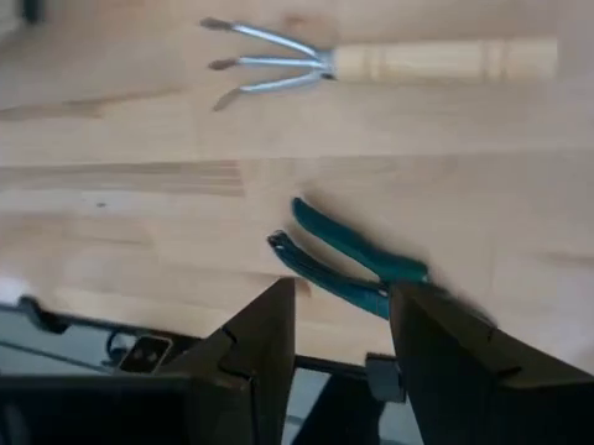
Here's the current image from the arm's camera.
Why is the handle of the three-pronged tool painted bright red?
It isn't red; it's pale, bare-looking wood.
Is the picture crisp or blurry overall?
Blurry
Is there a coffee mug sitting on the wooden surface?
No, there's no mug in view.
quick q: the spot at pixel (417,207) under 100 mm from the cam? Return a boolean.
False
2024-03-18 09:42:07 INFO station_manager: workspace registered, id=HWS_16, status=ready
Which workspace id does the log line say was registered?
HWS_16
